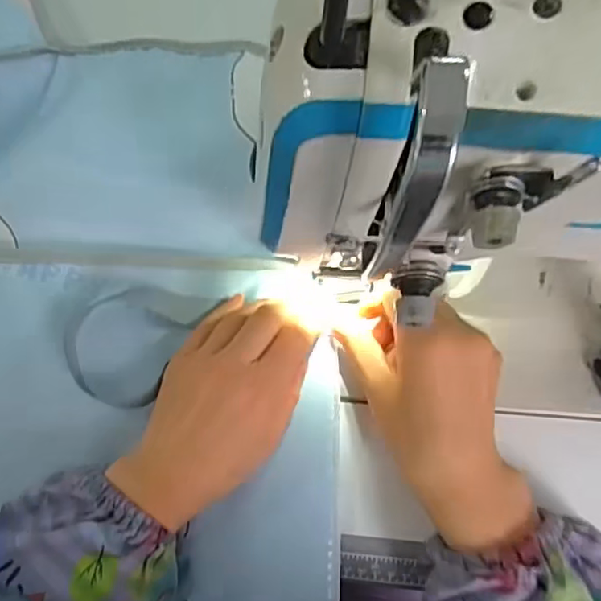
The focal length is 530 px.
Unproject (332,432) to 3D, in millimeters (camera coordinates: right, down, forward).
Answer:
(21, 92, 364)

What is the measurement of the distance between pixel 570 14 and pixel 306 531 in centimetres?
29.1

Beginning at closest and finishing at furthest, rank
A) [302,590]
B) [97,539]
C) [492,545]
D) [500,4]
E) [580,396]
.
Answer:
[500,4]
[97,539]
[492,545]
[302,590]
[580,396]

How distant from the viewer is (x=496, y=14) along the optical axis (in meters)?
0.193

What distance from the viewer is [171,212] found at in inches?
15.39

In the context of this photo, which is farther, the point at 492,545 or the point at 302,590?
the point at 302,590

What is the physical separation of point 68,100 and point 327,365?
0.264 metres

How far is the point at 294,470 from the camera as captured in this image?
1.187 ft

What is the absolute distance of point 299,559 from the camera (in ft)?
1.133

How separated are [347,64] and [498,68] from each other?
4.3cm

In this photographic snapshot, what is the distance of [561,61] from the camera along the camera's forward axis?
19.1cm

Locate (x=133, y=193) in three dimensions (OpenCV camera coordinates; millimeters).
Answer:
(-120, -72, 388)

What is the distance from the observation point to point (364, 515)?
351 millimetres

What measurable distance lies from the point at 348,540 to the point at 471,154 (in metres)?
0.252

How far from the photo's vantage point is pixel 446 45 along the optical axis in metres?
0.190

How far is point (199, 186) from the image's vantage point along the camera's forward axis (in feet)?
1.300

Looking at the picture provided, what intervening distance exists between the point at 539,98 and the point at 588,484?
1.524 ft

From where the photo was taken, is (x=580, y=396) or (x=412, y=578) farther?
(x=580, y=396)

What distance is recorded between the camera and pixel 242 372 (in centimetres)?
32.8

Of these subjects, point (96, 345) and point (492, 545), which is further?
point (96, 345)

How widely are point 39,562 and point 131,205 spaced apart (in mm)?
248

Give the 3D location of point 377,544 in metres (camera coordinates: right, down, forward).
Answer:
(0.052, 0.165, 0.346)

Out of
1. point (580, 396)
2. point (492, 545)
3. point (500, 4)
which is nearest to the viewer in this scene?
point (500, 4)
